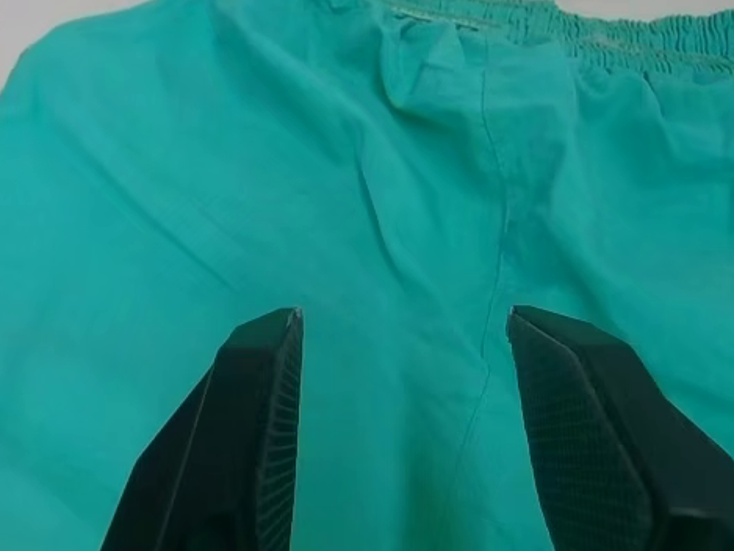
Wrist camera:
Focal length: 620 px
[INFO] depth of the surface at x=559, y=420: 82 millimeters
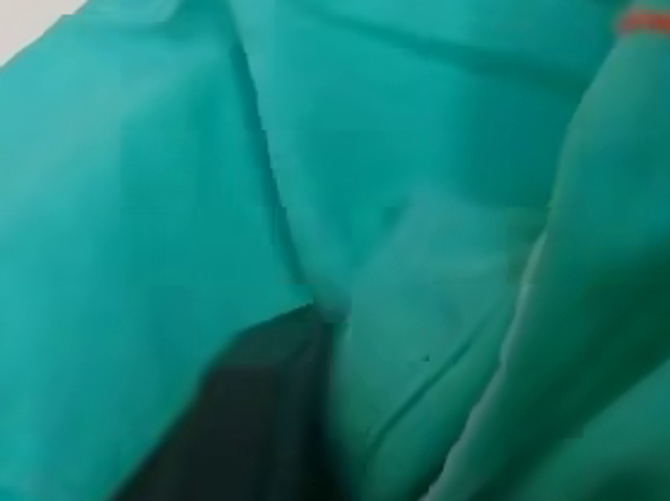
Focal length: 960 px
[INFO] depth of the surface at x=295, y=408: 71 millimeters
